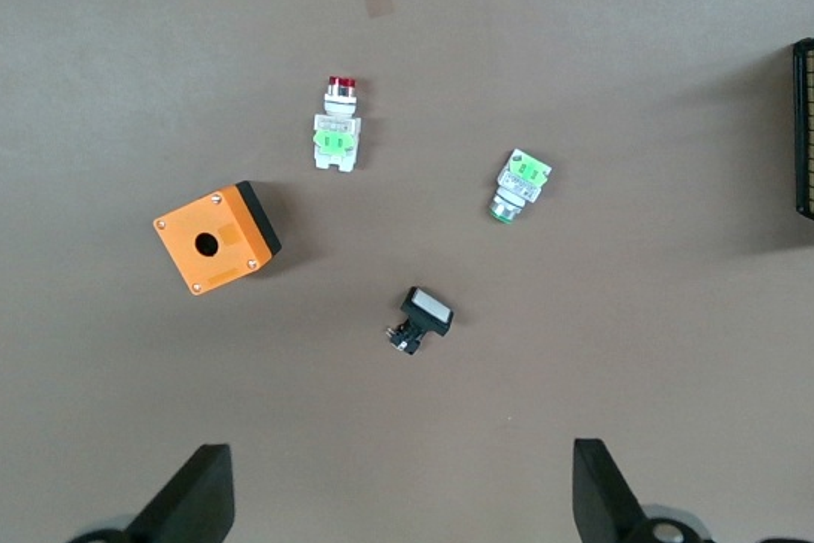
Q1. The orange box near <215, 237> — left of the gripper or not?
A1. yep

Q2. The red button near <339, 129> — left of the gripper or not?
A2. yep

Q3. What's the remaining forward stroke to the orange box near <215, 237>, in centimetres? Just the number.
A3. 34.4

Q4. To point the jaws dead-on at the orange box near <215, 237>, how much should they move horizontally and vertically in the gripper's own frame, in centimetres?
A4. left 19.0, up 3.1

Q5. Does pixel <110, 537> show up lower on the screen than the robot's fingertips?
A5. yep

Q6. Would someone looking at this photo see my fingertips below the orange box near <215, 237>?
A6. yep

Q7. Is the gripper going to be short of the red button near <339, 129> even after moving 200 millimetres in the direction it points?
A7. yep

